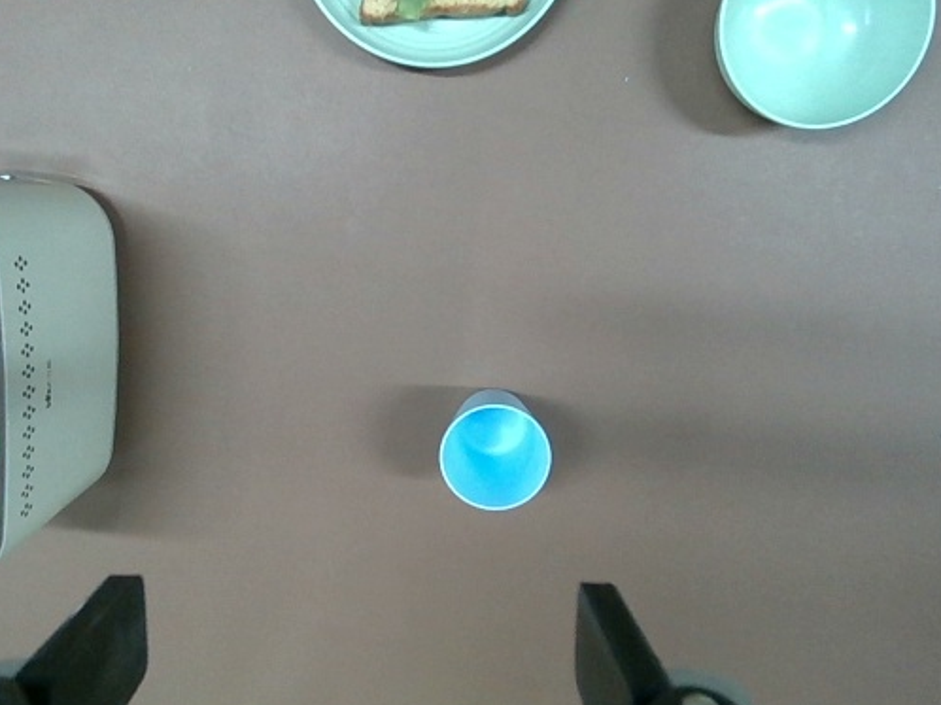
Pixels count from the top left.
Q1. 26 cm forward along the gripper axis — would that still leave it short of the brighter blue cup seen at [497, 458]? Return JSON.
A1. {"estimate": true}

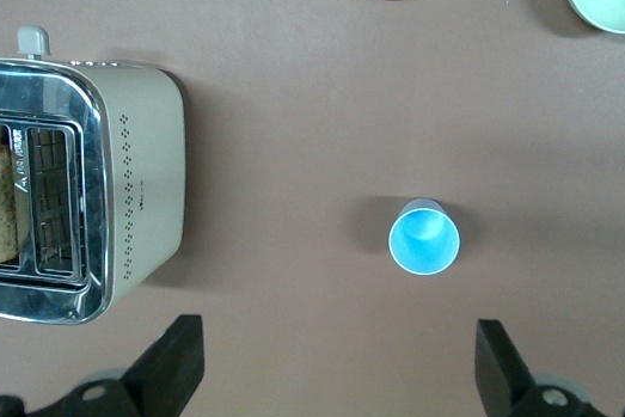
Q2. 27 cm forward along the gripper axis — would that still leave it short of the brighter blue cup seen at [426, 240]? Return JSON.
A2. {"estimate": true}

